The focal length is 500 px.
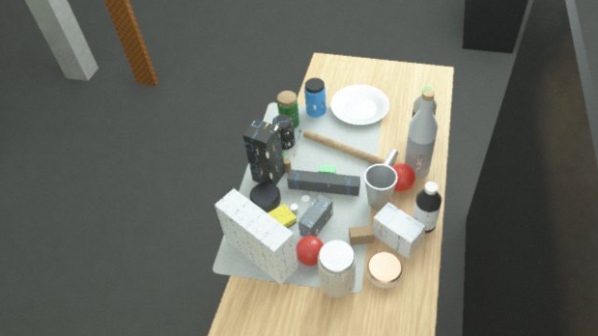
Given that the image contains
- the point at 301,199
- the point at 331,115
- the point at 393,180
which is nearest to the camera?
the point at 393,180

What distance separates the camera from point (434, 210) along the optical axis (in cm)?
124.2

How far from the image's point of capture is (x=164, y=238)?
8.081 feet

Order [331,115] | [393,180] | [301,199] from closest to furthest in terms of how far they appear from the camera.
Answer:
[393,180] → [301,199] → [331,115]

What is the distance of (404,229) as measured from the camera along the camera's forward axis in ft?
4.08

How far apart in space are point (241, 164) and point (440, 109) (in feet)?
4.51

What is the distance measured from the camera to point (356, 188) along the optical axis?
1.39 m

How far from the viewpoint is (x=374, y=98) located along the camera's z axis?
1.65 m

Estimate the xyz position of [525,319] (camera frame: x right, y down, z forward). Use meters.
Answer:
(0.520, 0.346, 1.153)

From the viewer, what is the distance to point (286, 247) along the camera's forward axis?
1.17 m

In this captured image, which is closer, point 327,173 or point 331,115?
point 327,173

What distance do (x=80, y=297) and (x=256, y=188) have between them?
133.6cm

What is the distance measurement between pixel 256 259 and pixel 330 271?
0.22 metres

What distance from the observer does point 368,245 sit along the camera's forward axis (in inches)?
51.64

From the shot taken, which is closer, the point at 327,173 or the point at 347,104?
the point at 327,173

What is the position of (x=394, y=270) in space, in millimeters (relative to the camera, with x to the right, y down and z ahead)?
(233, 249, 1222)

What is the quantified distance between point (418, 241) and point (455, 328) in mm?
998

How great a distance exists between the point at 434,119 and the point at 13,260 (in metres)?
2.15

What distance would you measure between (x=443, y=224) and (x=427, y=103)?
1.29 metres

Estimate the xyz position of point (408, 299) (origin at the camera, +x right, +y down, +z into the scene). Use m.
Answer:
(0.263, 0.315, 1.210)

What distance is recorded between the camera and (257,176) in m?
1.44

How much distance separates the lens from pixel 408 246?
1.24 metres

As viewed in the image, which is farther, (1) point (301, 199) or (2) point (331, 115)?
(2) point (331, 115)
